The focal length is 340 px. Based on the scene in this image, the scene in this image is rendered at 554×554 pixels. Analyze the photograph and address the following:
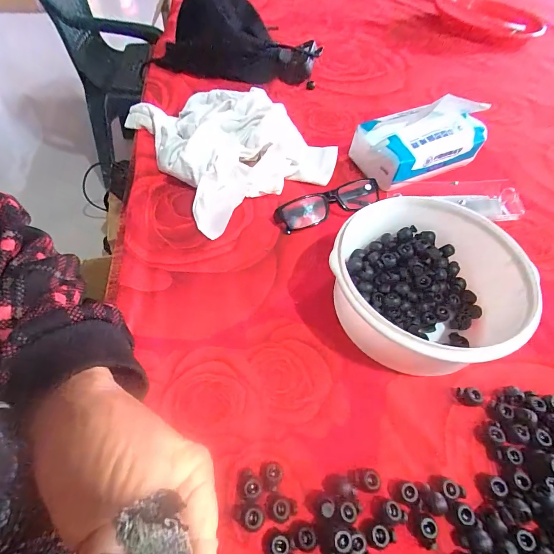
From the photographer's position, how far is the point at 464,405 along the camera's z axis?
0.947 ft

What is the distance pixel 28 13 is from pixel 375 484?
238.5 cm

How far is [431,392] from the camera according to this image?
11.60 inches

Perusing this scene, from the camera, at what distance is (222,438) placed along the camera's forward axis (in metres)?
0.263

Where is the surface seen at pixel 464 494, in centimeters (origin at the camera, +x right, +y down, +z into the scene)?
(13.5, 15.7, 24.4)

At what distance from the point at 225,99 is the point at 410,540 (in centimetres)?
52.9

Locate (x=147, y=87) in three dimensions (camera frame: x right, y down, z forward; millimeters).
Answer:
(-241, -353, 631)

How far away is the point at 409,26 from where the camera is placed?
0.817 meters

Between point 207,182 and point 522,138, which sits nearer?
point 207,182

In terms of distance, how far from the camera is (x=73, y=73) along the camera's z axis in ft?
5.376

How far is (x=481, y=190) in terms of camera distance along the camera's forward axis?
0.439 metres

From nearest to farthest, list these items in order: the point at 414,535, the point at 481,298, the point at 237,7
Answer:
the point at 414,535, the point at 481,298, the point at 237,7

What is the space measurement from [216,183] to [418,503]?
1.165 ft

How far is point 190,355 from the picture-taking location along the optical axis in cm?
30.0

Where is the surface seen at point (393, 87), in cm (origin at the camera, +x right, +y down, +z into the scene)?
(21.6, -35.1, 62.6)

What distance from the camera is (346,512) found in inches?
9.18

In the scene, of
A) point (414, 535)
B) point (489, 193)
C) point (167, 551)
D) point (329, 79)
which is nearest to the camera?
point (167, 551)

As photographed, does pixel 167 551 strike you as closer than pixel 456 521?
Yes

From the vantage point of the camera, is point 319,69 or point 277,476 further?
point 319,69

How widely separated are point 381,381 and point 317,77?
54.3 centimetres

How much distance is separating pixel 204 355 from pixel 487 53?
0.924m

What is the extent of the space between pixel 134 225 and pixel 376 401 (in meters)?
0.310

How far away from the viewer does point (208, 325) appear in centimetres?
32.1
